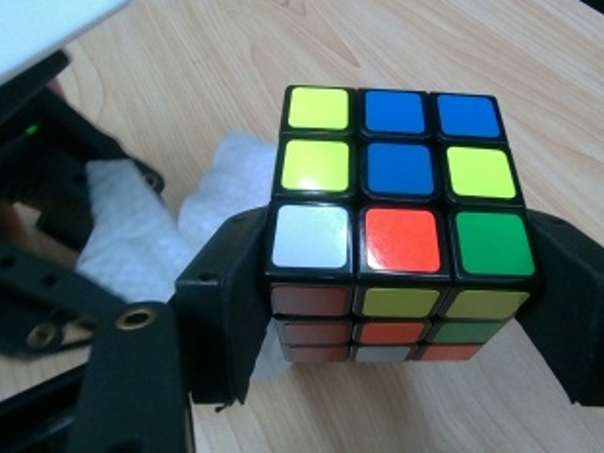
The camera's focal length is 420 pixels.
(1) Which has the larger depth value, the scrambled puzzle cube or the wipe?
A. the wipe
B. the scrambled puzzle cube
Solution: A
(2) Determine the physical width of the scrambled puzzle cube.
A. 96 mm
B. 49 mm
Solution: B
